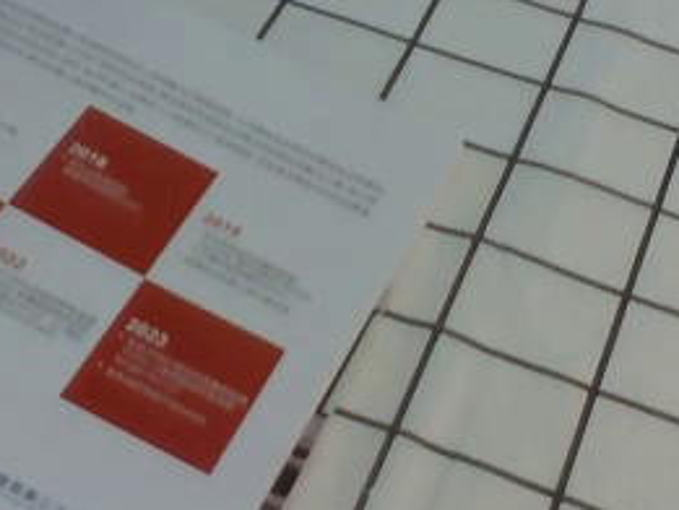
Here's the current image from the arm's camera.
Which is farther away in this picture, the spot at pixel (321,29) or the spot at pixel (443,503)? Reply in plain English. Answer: I'd go with the spot at pixel (321,29).
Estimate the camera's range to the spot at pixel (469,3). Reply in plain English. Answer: It's 56 centimetres away.
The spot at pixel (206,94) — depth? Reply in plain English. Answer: It's roughly 51 centimetres from the lens.
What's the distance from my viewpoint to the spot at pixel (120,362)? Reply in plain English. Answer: About 44 centimetres from the camera.
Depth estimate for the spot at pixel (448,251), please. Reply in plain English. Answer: It's about 48 centimetres away.
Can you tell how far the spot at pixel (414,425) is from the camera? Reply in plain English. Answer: Close to 44 centimetres.
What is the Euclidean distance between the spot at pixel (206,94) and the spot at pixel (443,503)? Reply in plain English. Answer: Around 16 centimetres.
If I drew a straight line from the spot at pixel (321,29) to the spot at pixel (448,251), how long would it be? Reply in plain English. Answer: Approximately 10 centimetres.
